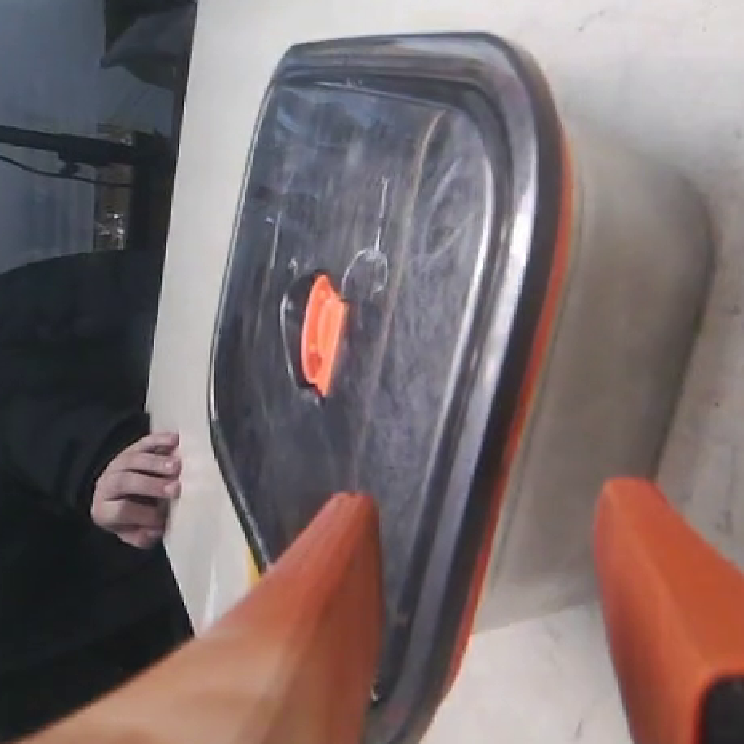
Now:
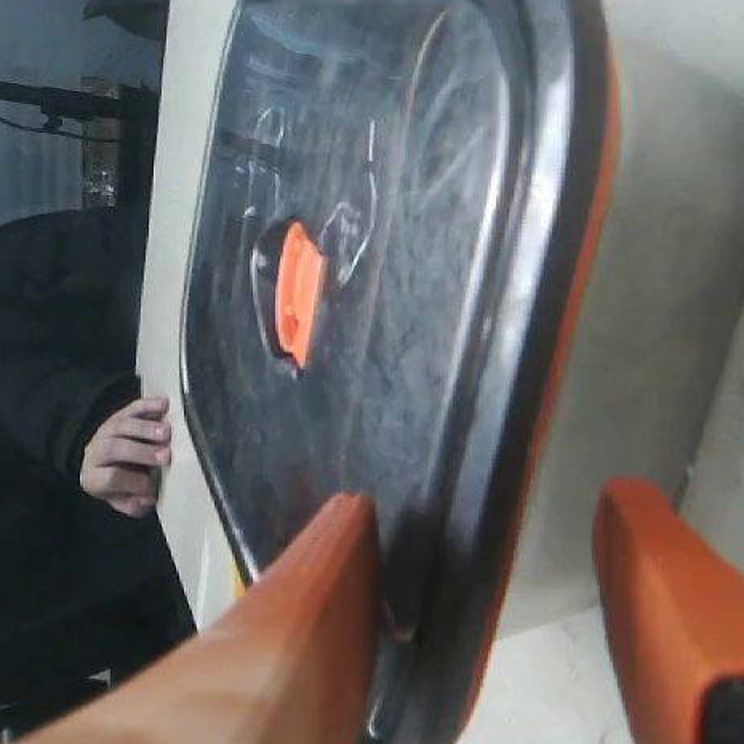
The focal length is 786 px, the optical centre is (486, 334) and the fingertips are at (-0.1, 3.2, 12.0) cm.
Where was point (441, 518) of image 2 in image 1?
[436, 510]
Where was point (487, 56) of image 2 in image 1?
[478, 157]
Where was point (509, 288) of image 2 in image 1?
[492, 328]
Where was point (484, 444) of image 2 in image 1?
[469, 449]
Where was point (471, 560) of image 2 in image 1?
[455, 551]
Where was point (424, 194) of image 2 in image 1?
[429, 258]
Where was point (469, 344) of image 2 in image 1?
[461, 372]
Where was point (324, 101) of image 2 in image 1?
[348, 178]
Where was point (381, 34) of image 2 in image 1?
[397, 132]
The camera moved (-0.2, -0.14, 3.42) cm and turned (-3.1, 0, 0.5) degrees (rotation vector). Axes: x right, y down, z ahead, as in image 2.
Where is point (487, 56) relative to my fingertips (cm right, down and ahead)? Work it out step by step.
Same point in image 1: (478, 157)
Lens distortion: small
With the camera's turn undone = (478, 157) rotated by (3.1, 0, -0.5) degrees = (476, 112)
Shift in y = 112 − 56 = 56 px
Pixels from centre = 112 − 334 = -222 px
Depth = (focal length × move down − pixels from centre × move ahead) ÷ shift = (786 × (-0.14) − (-222) × 3.42) ÷ 56 = (-110.04 − (-759.24)) ÷ 56 = 649.2 ÷ 56 = 11.6 cm
Right of the camera = (x − centre x) × depth ÷ focal length = (487 − 486) × 11.6 ÷ 786 = 0.0 cm
Down from the camera = (y − centre y) × depth ÷ focal length = (56 − 334) × 11.6 ÷ 786 = -4.1 cm
From the fingertips = (right, down, depth) − fingertips = (0.0, -4.1, 11.6) − (-0.1, 3.2, 12.0) = (0.1, -7.3, -0.4) cm
Between the fingers? no
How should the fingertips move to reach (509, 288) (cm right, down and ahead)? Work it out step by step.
Same point in image 1: (492, 328)
Lens distortion: small
With the camera's turn undone = (492, 328) rotated by (3.1, 0, -0.5) degrees = (492, 285)
Shift in x = 492 − 509 = -17 px
Pixels from centre = 492 − 486 = 6 px
Depth = (focal length × move right − pixels from centre × move ahead) ÷ shift = (786 × (-0.2) − 6 × 3.42) ÷ (-17) = (-157.2 − 20.52) ÷ (-17) = -177.72 ÷ (-17) = 10.5 cm
Right of the camera = (x − centre x) × depth ÷ focal length = (509 − 486) × 10.5 ÷ 786 = 0.3 cm
Down from the camera = (y − centre y) × depth ÷ focal length = (288 − 334) × 10.5 ÷ 786 = -0.6 cm
From the fingertips = (right, down, depth) − fingertips = (0.3, -0.6, 10.5) − (-0.1, 3.2, 12.0) = (0.4, -3.8, -1.5) cm
Between the fingers? no
